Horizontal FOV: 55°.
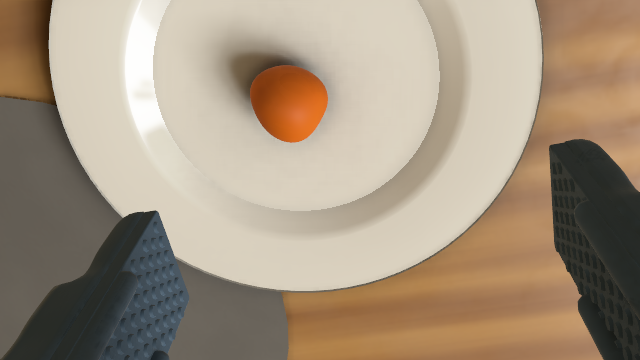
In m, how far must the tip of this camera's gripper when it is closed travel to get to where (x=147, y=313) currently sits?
0.05

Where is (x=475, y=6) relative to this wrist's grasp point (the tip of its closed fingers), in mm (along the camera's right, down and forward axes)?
(69, -98, 151)

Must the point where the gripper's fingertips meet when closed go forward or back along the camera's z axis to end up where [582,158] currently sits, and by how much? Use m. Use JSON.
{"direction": "back", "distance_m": 0.024}

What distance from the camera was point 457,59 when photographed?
12.61 inches

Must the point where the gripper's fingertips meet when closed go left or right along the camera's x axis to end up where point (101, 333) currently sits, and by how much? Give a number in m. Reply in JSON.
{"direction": "left", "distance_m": 0.049}

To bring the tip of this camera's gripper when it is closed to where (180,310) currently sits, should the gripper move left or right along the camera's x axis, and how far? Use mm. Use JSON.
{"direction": "left", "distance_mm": 44}

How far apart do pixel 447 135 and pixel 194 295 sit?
0.20 meters

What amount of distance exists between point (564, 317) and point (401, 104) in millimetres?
188

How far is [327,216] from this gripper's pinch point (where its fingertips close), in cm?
21.7

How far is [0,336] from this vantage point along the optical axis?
1.417 ft

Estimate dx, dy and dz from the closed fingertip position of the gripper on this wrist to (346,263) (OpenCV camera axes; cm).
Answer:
(0.7, 3.9, 22.1)

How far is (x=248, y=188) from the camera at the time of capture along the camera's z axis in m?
0.37

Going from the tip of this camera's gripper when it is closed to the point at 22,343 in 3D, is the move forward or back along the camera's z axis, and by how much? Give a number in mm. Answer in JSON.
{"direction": "back", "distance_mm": 41}

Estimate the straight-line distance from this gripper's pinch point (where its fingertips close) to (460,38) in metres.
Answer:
0.19

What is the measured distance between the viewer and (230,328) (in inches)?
16.51

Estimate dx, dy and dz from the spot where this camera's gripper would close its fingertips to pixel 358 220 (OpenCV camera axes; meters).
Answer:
(0.014, 0.012, 0.212)

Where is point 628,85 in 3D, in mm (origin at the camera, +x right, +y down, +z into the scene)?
(168, -52, 334)

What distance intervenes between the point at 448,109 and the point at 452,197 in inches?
2.03

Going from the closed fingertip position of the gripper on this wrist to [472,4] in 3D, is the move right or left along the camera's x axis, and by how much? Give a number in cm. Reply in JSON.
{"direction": "right", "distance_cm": 6.7}

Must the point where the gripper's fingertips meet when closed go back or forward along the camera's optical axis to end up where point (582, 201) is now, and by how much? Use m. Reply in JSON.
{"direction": "back", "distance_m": 0.035}
